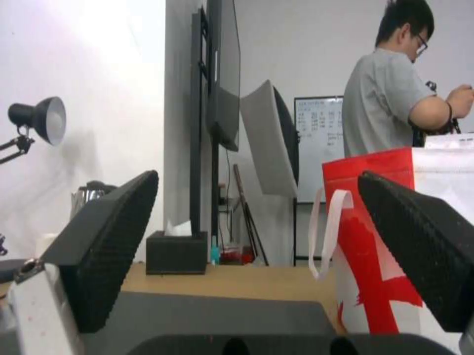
Prompt: Can you measure the black tissue box near <178, 255> to the bag near <379, 302>? (in centimeters) Tell me briefly.
Response: 62.9 centimeters or so.

Prompt: Please estimate the real-world length of the black tissue box, taking its longest visible dimension. (in centimeters) Tell me briefly.
Response: It comes to about 20.6 centimeters.

Prompt: What's the z-distance of the black tissue box from the camera? (in centimeters) Tell me briefly.
Response: I'd estimate 81.9 centimeters.

